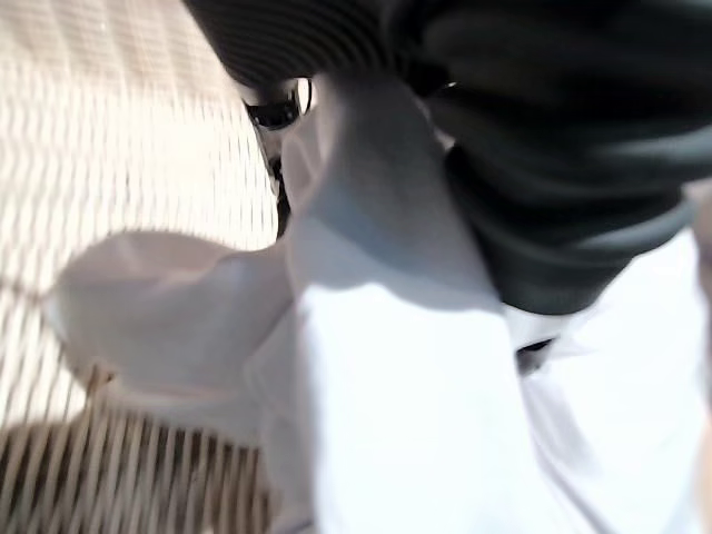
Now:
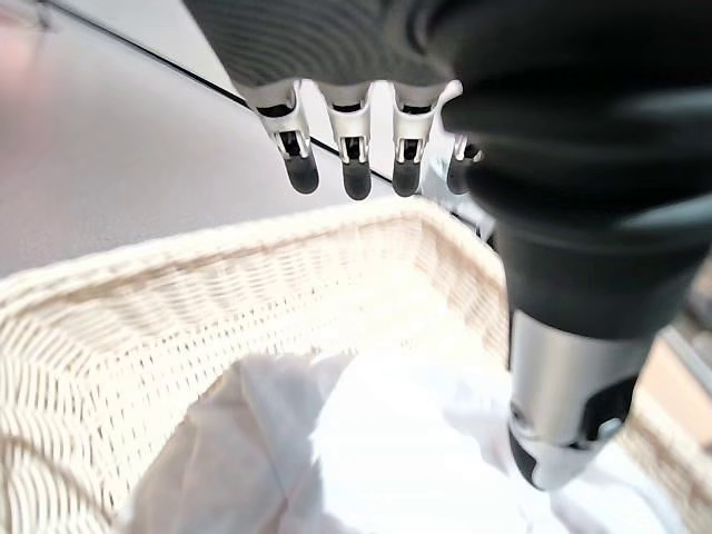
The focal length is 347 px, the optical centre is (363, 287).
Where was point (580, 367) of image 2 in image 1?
moved
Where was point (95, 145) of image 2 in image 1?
out of view
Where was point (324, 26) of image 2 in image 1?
moved
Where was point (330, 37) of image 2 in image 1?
moved
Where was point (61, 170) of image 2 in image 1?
out of view
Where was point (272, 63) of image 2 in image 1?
on the gripper
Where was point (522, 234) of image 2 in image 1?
on the gripper
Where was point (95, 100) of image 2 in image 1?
out of view
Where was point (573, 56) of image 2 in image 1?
on the gripper
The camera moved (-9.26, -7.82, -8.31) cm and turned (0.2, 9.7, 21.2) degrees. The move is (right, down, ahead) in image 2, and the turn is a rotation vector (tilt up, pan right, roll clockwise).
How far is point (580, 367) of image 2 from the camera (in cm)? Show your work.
In image 1: it moved, so can't triangulate
Depth by eye ≈ 6.6 cm
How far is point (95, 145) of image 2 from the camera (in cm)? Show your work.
In image 1: out of view, so can't triangulate
Depth by eye ≈ 33.0 cm
